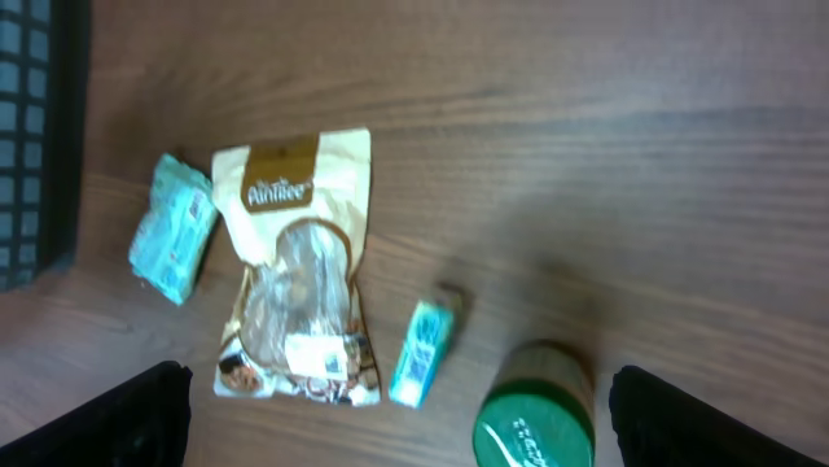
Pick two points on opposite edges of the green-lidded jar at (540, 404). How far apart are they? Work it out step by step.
Physical size ~ 6.4 cm
Edge pixels: (483, 404), (592, 404)
Apparent size = 592 - 483 = 109 px
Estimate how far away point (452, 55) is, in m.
0.308
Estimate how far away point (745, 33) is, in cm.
24.2
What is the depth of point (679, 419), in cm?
7.2
